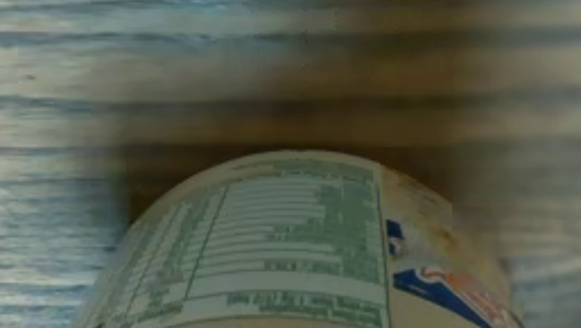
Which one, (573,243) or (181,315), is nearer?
(181,315)

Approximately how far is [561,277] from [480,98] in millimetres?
34

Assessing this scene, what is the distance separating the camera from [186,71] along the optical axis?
0.111 metres

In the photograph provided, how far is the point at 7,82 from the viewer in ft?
0.372

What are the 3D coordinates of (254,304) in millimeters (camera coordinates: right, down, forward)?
(-4, 14, 74)

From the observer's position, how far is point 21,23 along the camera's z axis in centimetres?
11.0

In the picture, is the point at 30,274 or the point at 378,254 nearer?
the point at 378,254

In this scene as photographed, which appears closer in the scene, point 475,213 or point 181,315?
point 181,315

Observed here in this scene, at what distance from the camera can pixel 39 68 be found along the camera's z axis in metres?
0.112

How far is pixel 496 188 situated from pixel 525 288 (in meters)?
0.019

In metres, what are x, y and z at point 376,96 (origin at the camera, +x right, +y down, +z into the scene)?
(0.013, -0.010, 0.110)

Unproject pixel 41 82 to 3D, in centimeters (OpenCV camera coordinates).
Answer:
(-3.8, -1.2, 11.3)

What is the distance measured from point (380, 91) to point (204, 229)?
0.116 feet

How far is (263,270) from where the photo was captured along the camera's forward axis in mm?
80

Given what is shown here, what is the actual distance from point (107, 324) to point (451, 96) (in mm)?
60

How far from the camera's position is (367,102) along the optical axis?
0.111 m

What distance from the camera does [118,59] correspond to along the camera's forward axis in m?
0.111

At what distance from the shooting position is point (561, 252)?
0.117 m

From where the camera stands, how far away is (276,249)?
0.276 feet

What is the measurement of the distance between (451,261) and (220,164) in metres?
0.041

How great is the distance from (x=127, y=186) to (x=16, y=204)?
19mm
